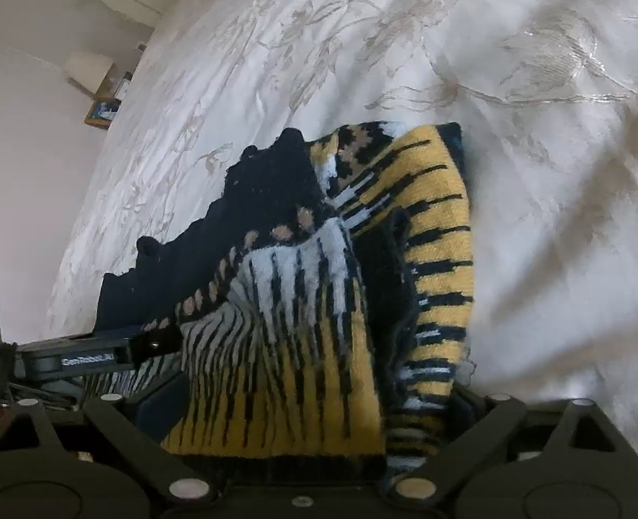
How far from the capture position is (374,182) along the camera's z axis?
14.2 centimetres

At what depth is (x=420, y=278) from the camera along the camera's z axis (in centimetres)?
11.6

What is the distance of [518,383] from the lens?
9.3cm

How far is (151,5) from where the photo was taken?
122.5cm

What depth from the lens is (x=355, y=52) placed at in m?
0.196

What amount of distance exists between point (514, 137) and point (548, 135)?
0.013m

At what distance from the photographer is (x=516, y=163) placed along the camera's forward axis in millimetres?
109

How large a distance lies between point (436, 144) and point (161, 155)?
0.407m

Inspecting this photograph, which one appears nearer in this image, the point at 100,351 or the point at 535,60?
the point at 535,60

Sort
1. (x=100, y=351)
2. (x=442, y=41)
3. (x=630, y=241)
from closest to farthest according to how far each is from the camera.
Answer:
(x=630, y=241) < (x=442, y=41) < (x=100, y=351)

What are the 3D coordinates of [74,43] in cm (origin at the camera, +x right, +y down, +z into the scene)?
(-117.2, -109.6, 135.8)

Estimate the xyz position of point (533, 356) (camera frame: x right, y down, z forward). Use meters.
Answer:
(0.061, 0.026, 0.092)

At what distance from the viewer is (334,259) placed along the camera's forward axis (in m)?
0.138

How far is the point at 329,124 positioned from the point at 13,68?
6.907ft

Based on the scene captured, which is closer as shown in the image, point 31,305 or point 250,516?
point 250,516

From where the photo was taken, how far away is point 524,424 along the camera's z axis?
0.241 feet

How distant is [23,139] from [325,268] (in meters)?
1.883

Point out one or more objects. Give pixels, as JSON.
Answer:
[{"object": "sweater", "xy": [301, 342]}]
